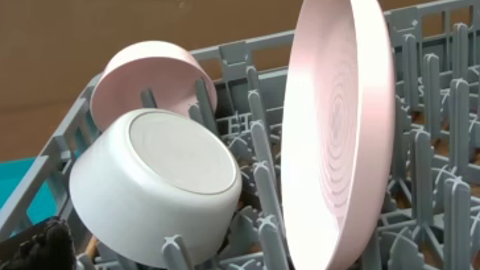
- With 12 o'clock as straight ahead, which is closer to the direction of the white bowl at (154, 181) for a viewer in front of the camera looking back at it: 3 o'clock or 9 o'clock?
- 3 o'clock
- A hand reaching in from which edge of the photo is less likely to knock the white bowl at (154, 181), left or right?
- right
